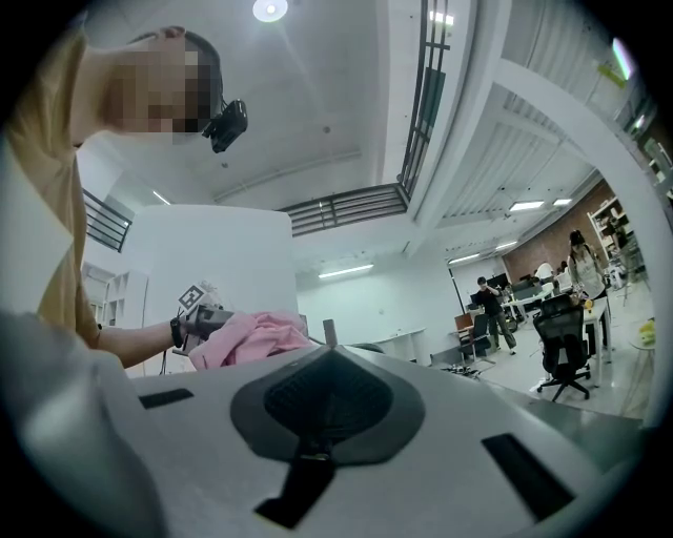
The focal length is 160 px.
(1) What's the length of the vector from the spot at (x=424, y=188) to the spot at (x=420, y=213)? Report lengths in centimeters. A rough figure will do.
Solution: 53 centimeters
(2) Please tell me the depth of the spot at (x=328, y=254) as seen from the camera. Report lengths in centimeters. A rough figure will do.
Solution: 317 centimeters
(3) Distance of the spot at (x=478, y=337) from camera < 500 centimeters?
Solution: yes
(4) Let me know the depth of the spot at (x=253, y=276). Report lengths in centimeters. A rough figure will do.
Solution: 103 centimeters
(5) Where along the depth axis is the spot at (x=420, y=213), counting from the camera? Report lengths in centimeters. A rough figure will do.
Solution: 249 centimeters
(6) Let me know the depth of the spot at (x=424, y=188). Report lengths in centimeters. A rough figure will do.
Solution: 203 centimeters
